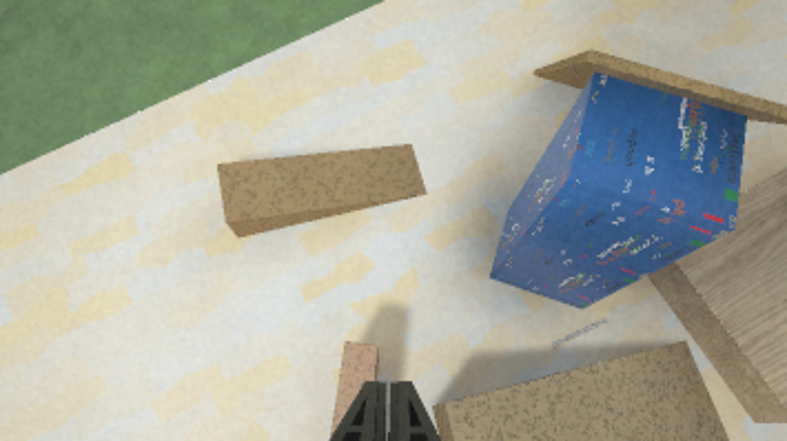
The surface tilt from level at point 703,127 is 0°.
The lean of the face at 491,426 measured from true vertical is 68°.
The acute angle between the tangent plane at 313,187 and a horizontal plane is 13°.
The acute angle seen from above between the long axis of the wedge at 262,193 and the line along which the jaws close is 15°.
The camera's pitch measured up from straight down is 20°.
